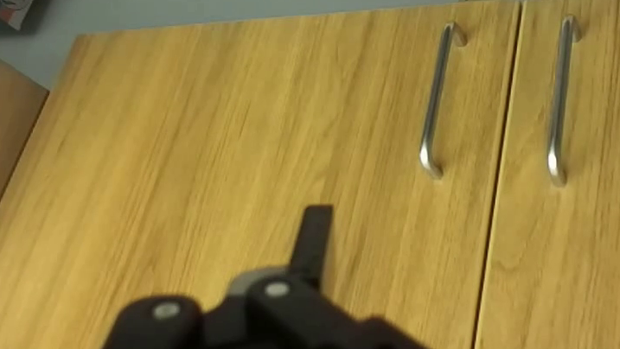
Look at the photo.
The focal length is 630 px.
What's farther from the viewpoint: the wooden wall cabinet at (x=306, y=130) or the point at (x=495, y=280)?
The wooden wall cabinet at (x=306, y=130) is deeper.
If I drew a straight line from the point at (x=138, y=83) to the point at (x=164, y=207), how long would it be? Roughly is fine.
I get 5 inches.
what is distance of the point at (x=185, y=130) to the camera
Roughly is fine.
I'd estimate 21 inches.
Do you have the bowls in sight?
Nope
